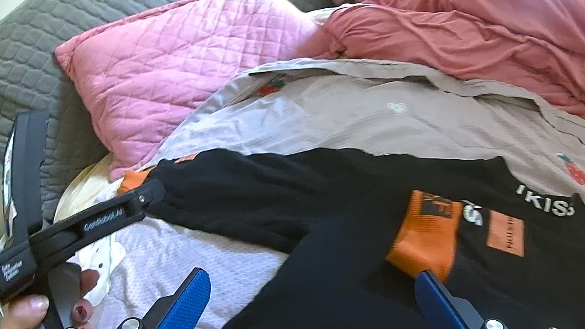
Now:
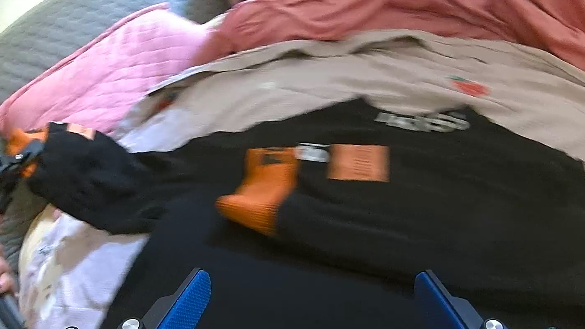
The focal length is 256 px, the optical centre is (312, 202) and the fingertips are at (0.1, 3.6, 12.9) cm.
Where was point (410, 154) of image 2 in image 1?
[538, 233]
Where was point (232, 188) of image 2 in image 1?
[395, 231]
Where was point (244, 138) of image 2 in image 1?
[387, 168]
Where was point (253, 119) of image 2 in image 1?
[388, 145]
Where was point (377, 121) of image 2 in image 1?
[518, 194]
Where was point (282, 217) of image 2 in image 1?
[454, 279]
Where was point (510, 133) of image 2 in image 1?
out of view
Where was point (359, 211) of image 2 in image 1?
[506, 282]
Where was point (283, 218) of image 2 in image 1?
[455, 280]
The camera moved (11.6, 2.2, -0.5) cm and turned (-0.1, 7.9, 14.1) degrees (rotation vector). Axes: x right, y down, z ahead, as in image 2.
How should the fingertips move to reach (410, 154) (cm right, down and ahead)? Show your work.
In image 1: (538, 233)
Lens distortion: too large to triangulate
Depth ≈ 21.5 cm
Right of the camera ≈ 8.9 cm
Down from the camera ≈ -4.3 cm
From the fingertips = (right, down, depth) - fingertips = (8.9, -4.3, 21.5) - (0.1, 3.6, 12.9) = (8.8, -7.9, 8.6) cm
Would the fingertips close on that exact spot? no
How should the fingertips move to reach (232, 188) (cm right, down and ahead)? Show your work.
In image 1: (395, 231)
Lens distortion: small
Without the rotation = (395, 231) rotated by (0.1, -7.9, -14.1) degrees = (362, 213)
Shift in x = 362 - 232 = 130 px
Pixels from centre = 362 - 312 = 50 px
Depth = (focal length * move right - pixels from centre * move ahead) / shift = (256 * 11.6 - 50 * (-0.5)) / 130 = (2969.6 - (-25)) / 130 = 2994.6 / 130 = 23.0 cm
Right of the camera ≈ -7.4 cm
Down from the camera ≈ -1.2 cm
From the fingertips = (right, down, depth) - fingertips = (-7.4, -1.2, 23.0) - (0.1, 3.6, 12.9) = (-7.5, -4.8, 10.1) cm
Would the fingertips close on that exact spot? no
